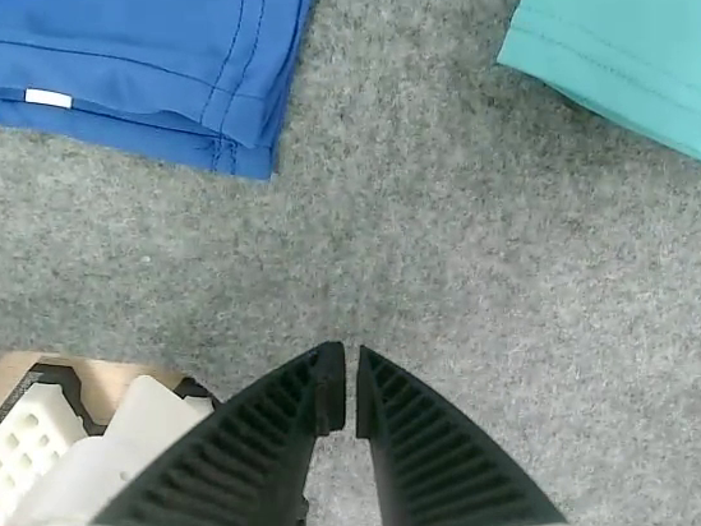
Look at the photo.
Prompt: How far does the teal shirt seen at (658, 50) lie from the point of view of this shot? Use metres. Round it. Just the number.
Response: 0.18

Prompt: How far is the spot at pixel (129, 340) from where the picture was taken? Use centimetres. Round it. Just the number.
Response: 22

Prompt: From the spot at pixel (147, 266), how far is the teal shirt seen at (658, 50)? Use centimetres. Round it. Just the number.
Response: 19

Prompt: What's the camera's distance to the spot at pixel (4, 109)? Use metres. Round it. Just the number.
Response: 0.20

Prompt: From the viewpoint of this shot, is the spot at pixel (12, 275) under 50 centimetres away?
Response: yes

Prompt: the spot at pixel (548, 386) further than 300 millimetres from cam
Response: no

